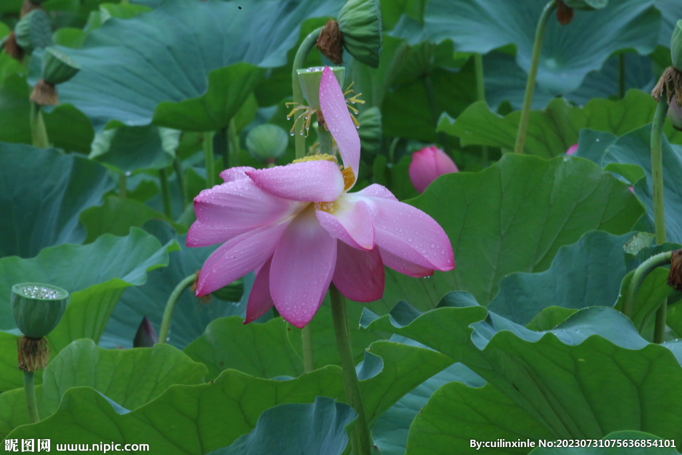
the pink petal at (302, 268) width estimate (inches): 2
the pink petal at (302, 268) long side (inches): 4
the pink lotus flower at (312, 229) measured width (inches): 9
